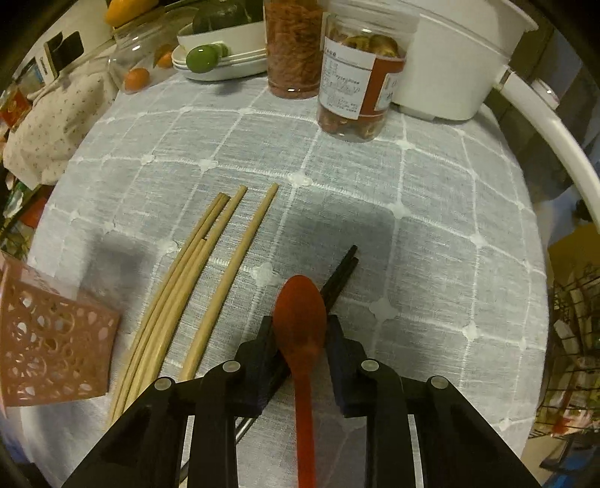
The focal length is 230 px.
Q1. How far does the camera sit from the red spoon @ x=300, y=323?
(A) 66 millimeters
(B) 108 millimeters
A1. B

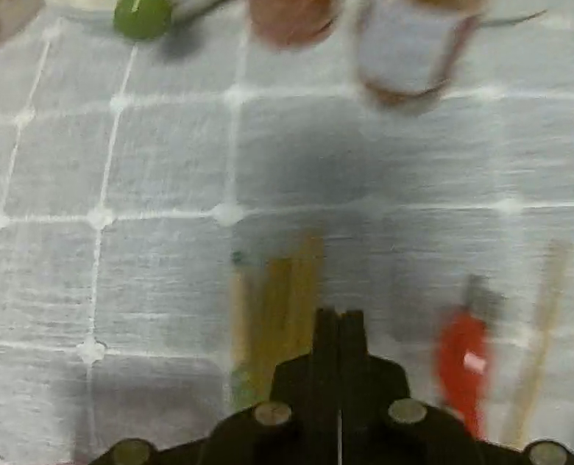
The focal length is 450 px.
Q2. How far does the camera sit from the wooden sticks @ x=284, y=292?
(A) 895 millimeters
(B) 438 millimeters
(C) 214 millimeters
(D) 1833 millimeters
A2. C

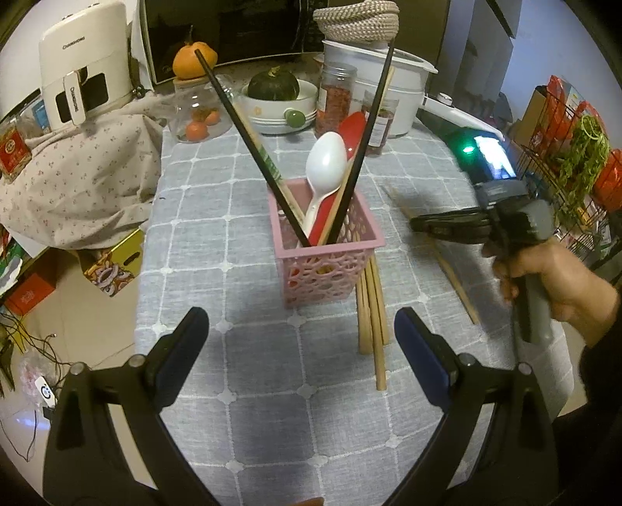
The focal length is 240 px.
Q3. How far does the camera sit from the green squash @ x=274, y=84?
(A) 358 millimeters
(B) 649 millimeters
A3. A

